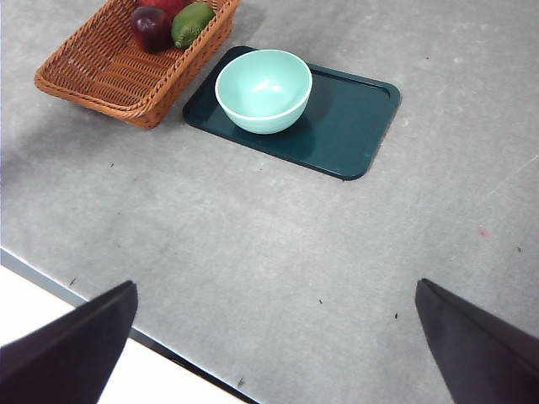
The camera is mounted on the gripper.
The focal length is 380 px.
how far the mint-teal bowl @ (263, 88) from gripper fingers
Distance from the fingertips to the mint-teal bowl: 17.0 inches.
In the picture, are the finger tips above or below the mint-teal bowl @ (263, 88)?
In the picture, the finger tips are below the mint-teal bowl @ (263, 88).
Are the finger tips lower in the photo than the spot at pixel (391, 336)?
No.
